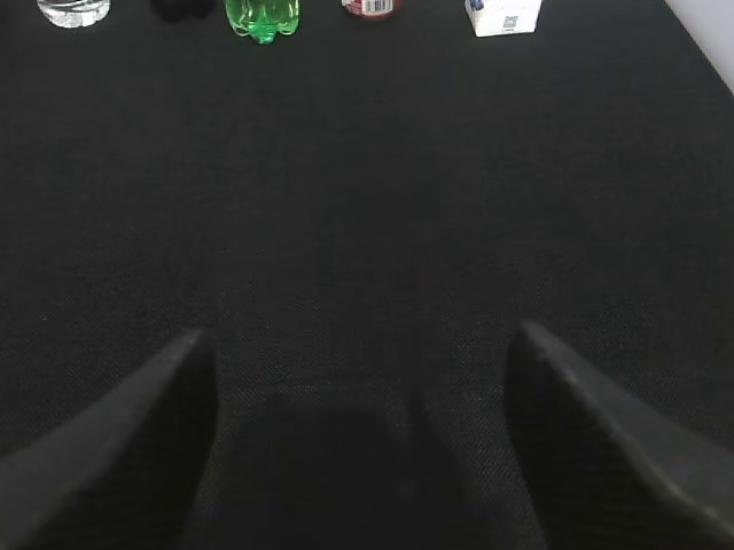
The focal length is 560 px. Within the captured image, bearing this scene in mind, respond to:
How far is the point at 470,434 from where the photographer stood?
0.857 ft

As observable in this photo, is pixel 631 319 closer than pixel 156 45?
Yes

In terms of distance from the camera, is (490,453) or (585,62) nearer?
(490,453)

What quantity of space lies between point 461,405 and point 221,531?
119mm

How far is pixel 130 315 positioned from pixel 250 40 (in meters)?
0.257

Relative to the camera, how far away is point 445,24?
0.462 meters

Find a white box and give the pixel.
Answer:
(505, 15)

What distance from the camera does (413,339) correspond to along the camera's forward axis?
0.291 m

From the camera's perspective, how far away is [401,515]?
24.1 cm

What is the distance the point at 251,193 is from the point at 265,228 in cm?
3.1

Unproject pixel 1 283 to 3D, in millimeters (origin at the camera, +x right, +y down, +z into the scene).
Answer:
(-205, 16, 316)

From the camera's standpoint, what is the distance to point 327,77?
1.394 feet

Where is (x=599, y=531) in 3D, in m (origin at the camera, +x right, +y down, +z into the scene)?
(0.034, 0.041, 0.084)

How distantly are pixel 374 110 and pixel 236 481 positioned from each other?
0.260 m

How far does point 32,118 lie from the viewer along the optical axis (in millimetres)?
402

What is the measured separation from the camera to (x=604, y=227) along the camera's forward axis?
33.3cm

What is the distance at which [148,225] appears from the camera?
13.41 inches
